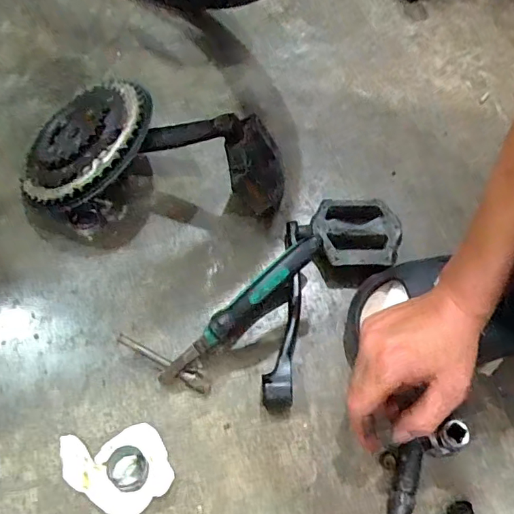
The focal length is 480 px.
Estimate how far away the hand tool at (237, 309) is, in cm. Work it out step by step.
Edges: (315, 236), (167, 384)
Real size across the line of sight ≈ 19.4 cm
Size in pixels = √((315 - 167)² + (384 - 236)²) = 209 px
Depth = focal length · real size / size in pixels = 480 · 19.4 / 209 = 44.6 cm
